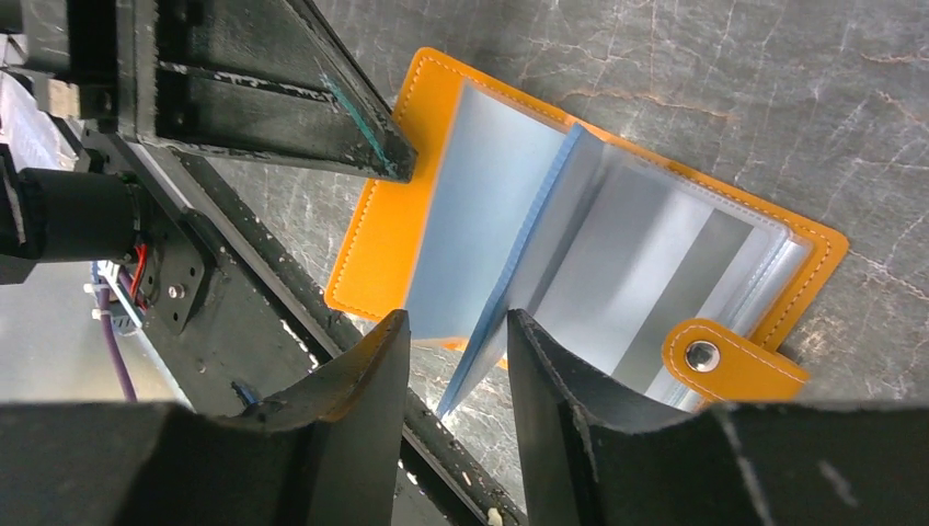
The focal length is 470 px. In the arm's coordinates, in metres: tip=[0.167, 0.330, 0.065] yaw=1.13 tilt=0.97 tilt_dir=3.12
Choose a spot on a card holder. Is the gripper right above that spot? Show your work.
Card holder: at (394, 273)
Going straight down, the gripper lands at: (529, 302)
Gap right in the image ≈ -0.040 m
Gap up in the image ≈ 0.013 m
Image right, in the arm's axes = (cos(yaw), sin(yaw)) = (cos(1.13), sin(1.13)) = (0.427, 0.904)
Image up, in the arm's axes = (-sin(yaw), cos(yaw)) = (-0.904, 0.427)
Move = gap right × image right + gap up × image up = -0.040 × (0.427, 0.904) + 0.013 × (-0.904, 0.427) = (-0.029, -0.031) m
Goal = tip + move = (0.167, 0.330) + (-0.029, -0.031) = (0.138, 0.299) m
Length of the move = √((-0.029)² + (-0.031)²) = 0.042 m
Lined up (within 0.02 m)? 0.042 ≥ 0.02, so no
